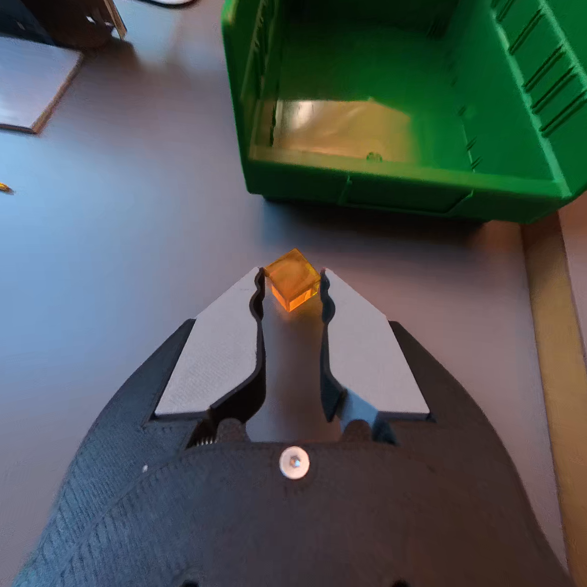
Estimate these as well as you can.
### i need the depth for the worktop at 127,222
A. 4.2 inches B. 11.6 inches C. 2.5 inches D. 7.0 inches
D

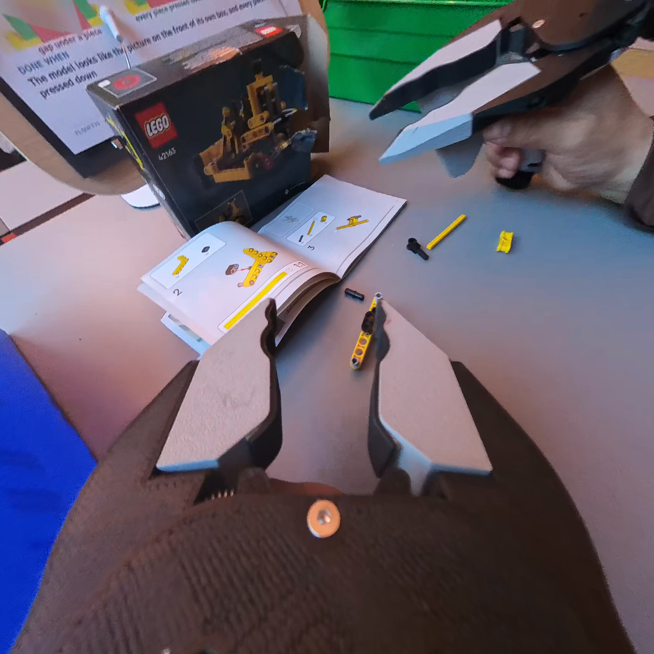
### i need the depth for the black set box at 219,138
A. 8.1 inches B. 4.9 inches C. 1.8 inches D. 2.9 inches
A

